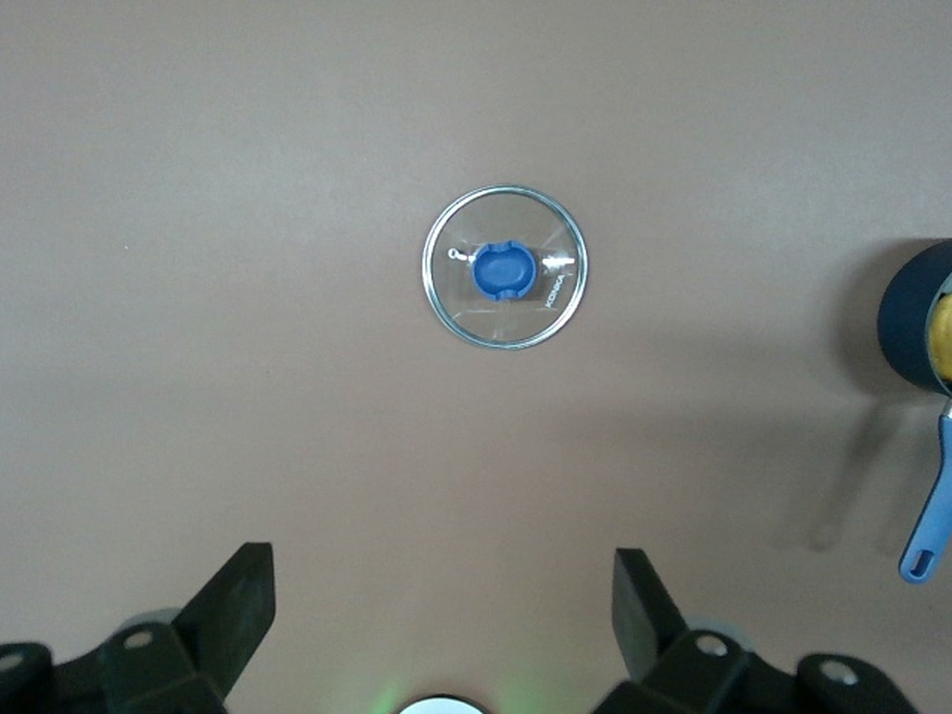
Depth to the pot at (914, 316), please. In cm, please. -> 53
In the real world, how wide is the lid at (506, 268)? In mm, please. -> 173
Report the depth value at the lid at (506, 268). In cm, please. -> 56
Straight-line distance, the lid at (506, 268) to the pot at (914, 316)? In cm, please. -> 38
